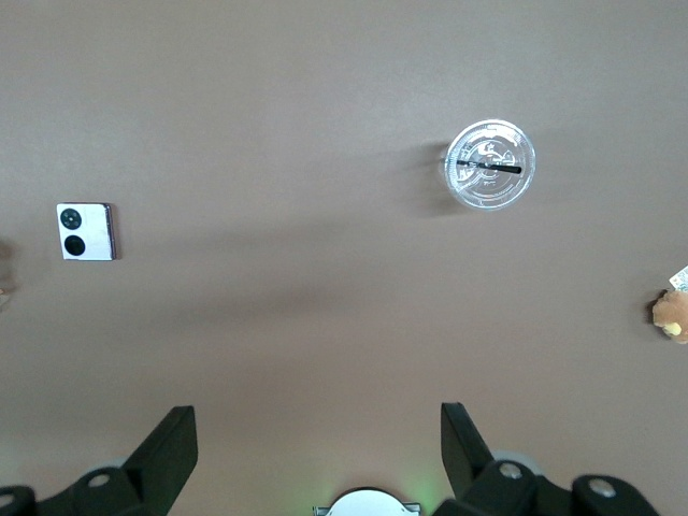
**Please tell me the depth of point 345,344 as seen from the camera. I need it in millimeters. Tell me briefly.**
Point 345,344 sits about 652mm away.

**In this picture, how far from the camera is point 1,156 (millimeters)? Tell me briefly.**
Approximately 608mm.

**Who's closer to the camera, point 212,92 or point 378,431? Tell me briefly.**
Going with point 212,92.

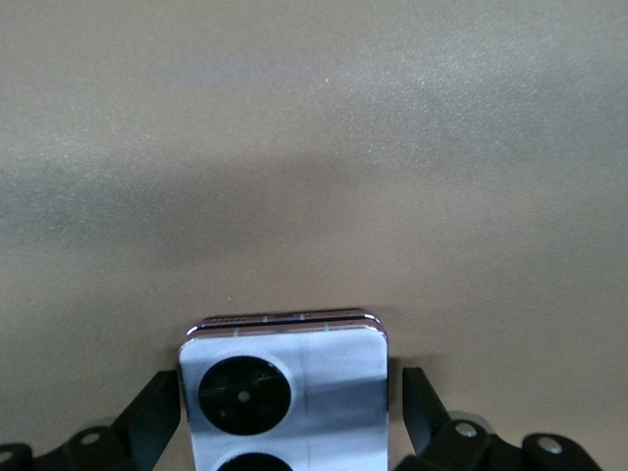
**Please tell me the depth of point 337,60 as seen from the camera. I need it in millimeters. Tell me briefly.**
Point 337,60 sits about 121mm away.

**In this picture, how far from the camera is point 249,266 (millimeters)? Tell me briefly.**
Approximately 135mm.

**Who's closer to the camera, point 258,38 or point 87,340? Tell me briefly.**
Going with point 258,38.

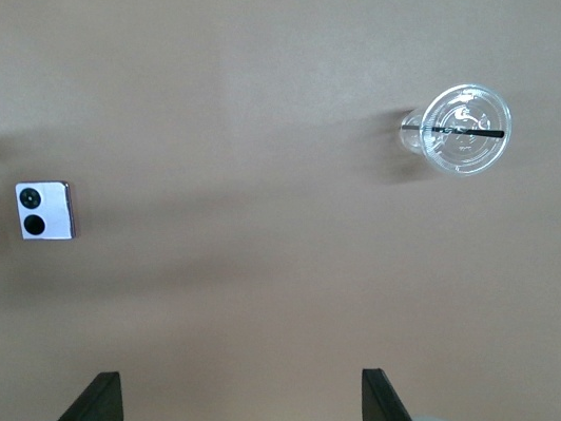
**Please tell me the depth of point 17,376 as seen from the camera. I need it in millimeters. Tell me briefly.**
Point 17,376 sits about 656mm away.

**In this picture, how far from the camera is point 432,2 (millimeters)? Tell me briefly.**
Approximately 551mm.

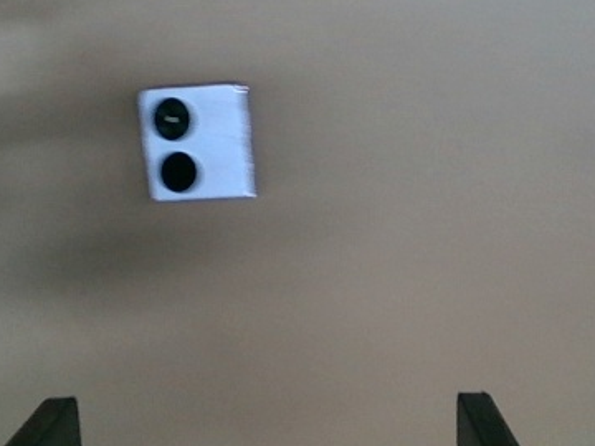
**Please tell me the depth of point 85,91 as seen from the camera. I need it in millimeters. Tell me briefly.**
Point 85,91 sits about 470mm away.

**In this picture, how far from the camera is point 523,0 (millimeters)? Tell me briefly.**
Approximately 423mm.

